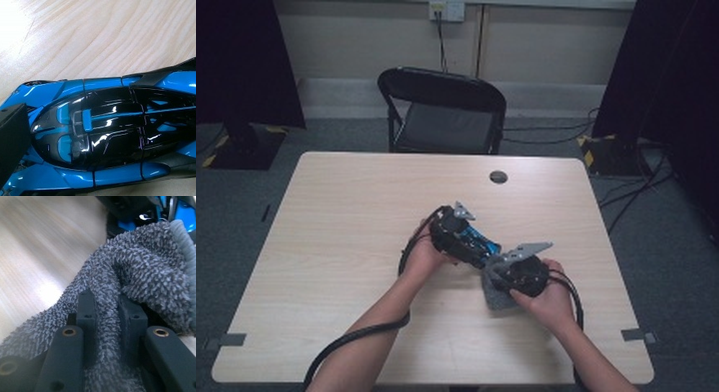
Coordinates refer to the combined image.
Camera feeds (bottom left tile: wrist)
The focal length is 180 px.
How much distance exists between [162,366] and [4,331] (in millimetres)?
107

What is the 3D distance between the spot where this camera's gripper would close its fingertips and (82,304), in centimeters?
2.8

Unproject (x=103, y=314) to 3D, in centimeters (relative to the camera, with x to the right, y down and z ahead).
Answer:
(0.3, 1.1, 9.0)

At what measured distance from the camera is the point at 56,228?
0.156m

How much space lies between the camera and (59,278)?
0.448 feet

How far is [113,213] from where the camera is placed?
0.116 m

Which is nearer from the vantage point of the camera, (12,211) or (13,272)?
(13,272)

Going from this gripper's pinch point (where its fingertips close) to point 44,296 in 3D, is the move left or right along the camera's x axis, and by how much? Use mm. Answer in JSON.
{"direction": "left", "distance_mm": 43}

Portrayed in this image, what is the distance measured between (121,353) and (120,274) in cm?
4.0

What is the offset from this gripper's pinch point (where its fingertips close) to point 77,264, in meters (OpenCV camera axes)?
(-0.020, -0.032, 0.028)

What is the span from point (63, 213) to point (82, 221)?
0.069 ft

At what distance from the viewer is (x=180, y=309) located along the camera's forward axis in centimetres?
8.0

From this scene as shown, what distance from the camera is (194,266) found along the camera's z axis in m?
0.081

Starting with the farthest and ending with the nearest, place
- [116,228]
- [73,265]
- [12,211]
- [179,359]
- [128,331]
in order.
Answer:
1. [12,211]
2. [73,265]
3. [116,228]
4. [128,331]
5. [179,359]

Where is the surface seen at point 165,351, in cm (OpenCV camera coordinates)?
(2.3, 2.0, 6.2)

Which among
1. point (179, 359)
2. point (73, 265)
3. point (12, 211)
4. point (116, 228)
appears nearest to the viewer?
point (179, 359)

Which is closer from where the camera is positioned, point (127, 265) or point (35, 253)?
point (127, 265)

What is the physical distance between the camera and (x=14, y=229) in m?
0.156

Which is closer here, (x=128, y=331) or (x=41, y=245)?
(x=128, y=331)

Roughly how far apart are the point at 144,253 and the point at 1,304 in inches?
4.18

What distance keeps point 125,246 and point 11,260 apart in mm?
99

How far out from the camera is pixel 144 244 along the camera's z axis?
9.3cm

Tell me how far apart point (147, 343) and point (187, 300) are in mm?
27

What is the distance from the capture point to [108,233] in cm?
11.9

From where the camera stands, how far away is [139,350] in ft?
0.262

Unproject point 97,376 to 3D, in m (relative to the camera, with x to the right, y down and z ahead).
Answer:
(0.000, 0.037, 0.079)

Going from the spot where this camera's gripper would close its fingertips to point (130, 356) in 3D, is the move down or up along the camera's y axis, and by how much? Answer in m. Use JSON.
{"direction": "down", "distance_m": 0.020}
